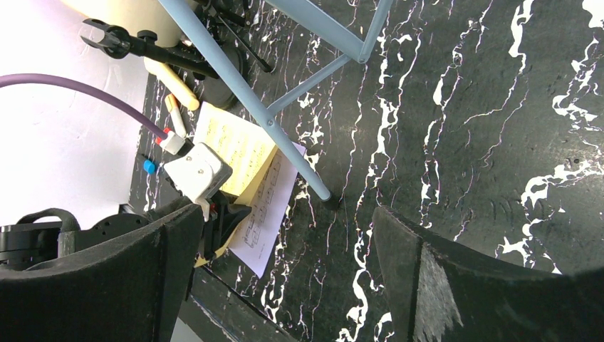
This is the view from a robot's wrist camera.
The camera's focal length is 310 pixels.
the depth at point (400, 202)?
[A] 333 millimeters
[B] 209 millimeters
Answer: A
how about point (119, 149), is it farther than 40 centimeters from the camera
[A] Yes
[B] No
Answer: A
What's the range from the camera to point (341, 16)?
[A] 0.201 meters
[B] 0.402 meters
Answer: B
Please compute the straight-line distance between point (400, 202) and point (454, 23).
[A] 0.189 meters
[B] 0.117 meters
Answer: A
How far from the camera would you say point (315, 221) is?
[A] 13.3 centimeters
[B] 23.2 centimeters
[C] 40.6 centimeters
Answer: C
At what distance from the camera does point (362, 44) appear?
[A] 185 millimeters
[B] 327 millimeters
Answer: B
